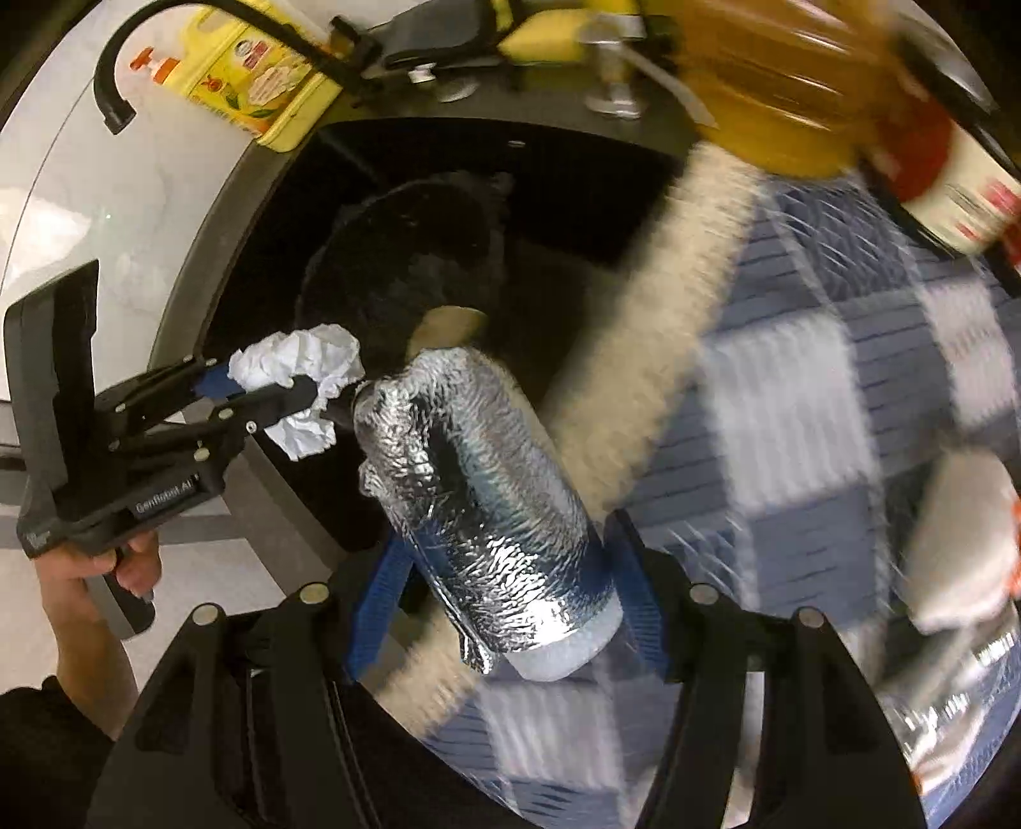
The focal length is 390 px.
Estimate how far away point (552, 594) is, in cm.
9.4
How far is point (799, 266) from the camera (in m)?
0.136
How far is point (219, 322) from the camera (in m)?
0.353
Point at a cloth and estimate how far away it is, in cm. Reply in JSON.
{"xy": [789, 507], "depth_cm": 13.4}
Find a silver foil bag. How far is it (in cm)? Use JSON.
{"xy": [494, 522], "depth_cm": 9.1}
